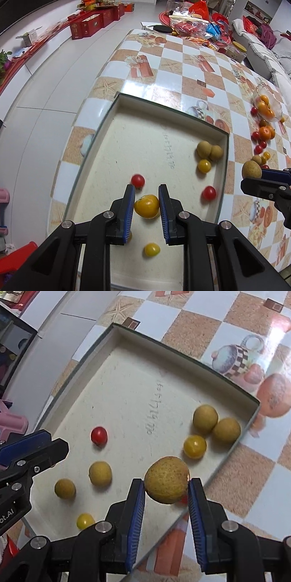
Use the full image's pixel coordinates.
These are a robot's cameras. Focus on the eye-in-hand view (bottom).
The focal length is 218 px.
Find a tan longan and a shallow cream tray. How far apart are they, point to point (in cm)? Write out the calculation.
Tan longan: at (166, 479), depth ≈ 11.1 cm
Shallow cream tray: at (134, 335), depth ≈ 24.7 cm
Difference in the image plane ≈ 14.8 cm
Depth difference = 24.7 - 11.1 = 13.6 cm
Straight-line distance = √(difference in the image plane² + depth difference²) = √(14.8² + 13.6²) = 20.1 cm
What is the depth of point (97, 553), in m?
0.064
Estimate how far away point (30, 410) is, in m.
1.126
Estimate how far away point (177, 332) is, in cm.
26.4
